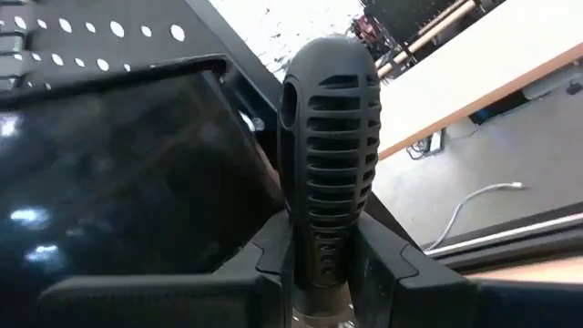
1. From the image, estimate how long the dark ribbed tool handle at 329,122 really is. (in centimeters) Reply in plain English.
The estimated length of the dark ribbed tool handle at 329,122 is 7.4 centimeters.
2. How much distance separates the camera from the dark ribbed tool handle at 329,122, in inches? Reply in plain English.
Along the camera's viewing axis, the dark ribbed tool handle at 329,122 is 2.9 inches out.
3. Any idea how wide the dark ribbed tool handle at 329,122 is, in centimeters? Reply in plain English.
A grasp on the dark ribbed tool handle at 329,122 requires a jaw opening of about 2.8 centimeters.
